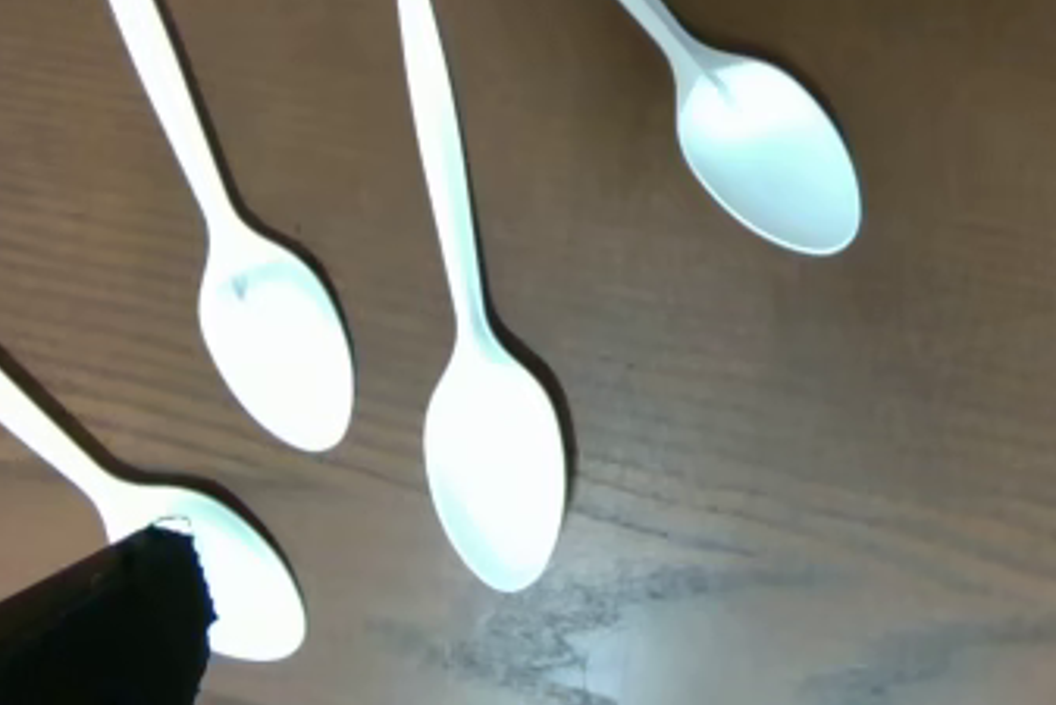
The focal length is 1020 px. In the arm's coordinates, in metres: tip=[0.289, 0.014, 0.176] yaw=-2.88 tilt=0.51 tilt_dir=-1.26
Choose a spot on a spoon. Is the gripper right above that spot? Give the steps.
Spoon: pixel (252, 587)
Going straight down, the gripper lands at: (689, 387)
Offset right in the picture ≈ -0.122 m
Offset up in the picture ≈ -0.057 m
Picture right, in the arm's axes = (cos(yaw), sin(yaw)) = (cos(-2.88), sin(-2.88)) = (-0.966, -0.259)
Picture up, in the arm's axes = (-sin(yaw), cos(yaw)) = (0.259, -0.966)
Move = offset right × picture right + offset up × picture up = -0.122 × (-0.966, -0.259) + (-0.057) × (0.259, -0.966) = (0.103, 0.087) m
Goal = tip + move = (0.289, 0.014) + (0.103, 0.087) = (0.392, 0.101) m
Length of the move = √(0.103² + 0.087²) = 0.135 m
Lined up (within 0.02 m)? 0.135 ≥ 0.02, so no
